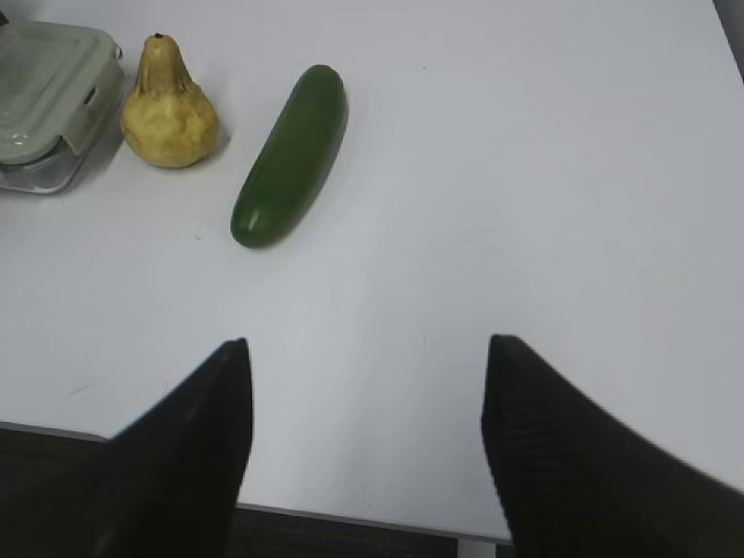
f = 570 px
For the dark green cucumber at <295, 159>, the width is 0.049 m.
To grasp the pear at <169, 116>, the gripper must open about 0.062 m.
